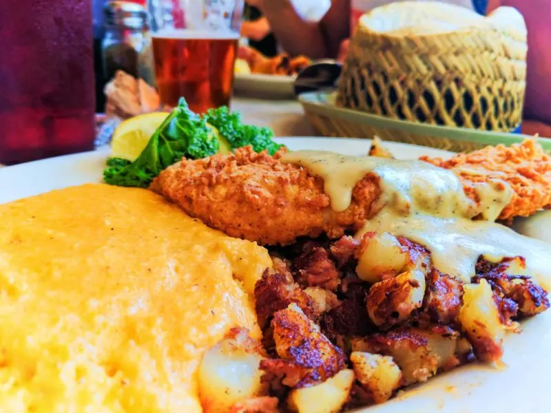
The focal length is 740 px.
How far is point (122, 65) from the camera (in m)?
0.779
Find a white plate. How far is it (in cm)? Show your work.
Pixel: (264, 85)
Edges: (233, 82), (293, 89)
Span in pixels = √((293 − 233)² + (89 − 82)²) = 60 px
Actual span ≈ 7.3 cm
Depth = focal length × actual span / span in pixels = 740 × 7.3 / 60 = 90.0 cm
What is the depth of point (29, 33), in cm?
52.3
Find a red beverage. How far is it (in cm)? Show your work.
Pixel: (195, 67)
Edges: (153, 51), (233, 82)
Span in pixels = √((233 − 153)² + (82 − 51)²) = 86 px
Actual span ≈ 7.5 cm
Depth = focal length × actual span / span in pixels = 740 × 7.5 / 86 = 64.5 cm
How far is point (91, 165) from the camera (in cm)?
52.2
